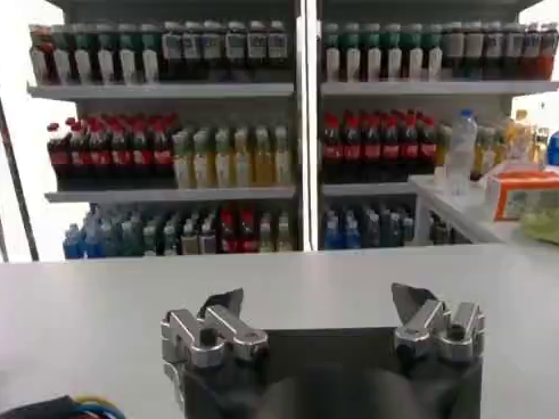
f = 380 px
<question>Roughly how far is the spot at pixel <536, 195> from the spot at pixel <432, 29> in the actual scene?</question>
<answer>roughly 78.9 cm</answer>
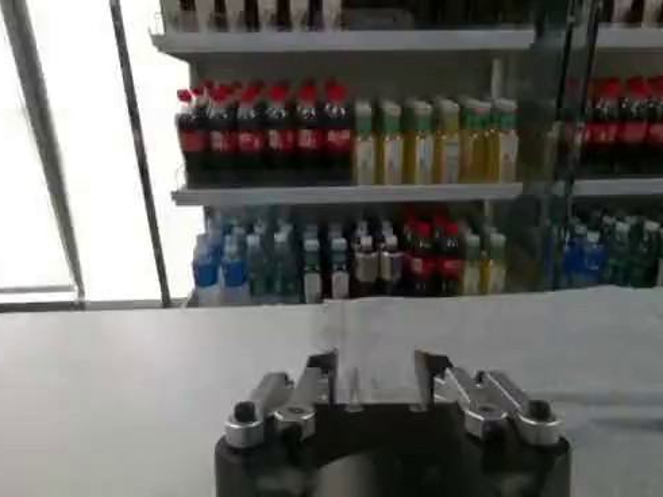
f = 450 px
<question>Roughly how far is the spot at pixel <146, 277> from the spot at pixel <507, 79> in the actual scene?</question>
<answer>roughly 158.1 cm</answer>
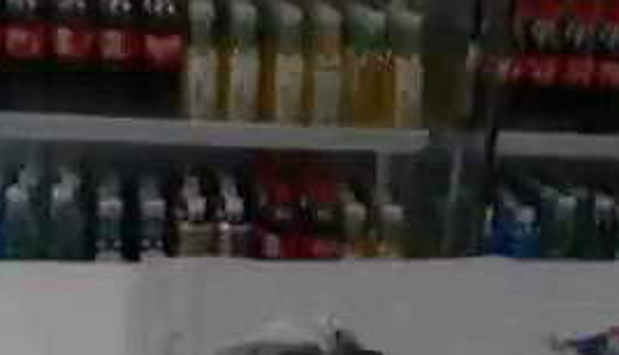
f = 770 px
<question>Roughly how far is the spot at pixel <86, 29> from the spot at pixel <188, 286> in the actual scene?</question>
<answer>roughly 80.8 cm</answer>
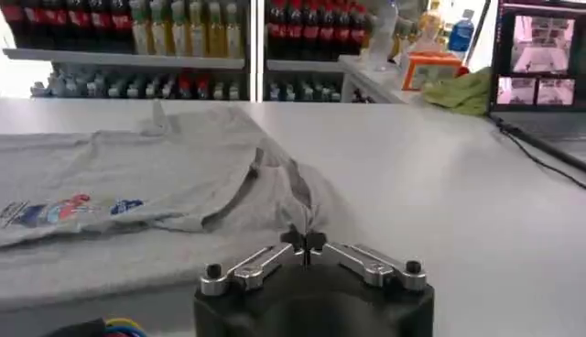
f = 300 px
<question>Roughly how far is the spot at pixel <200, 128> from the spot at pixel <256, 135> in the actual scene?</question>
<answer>roughly 9.6 cm</answer>
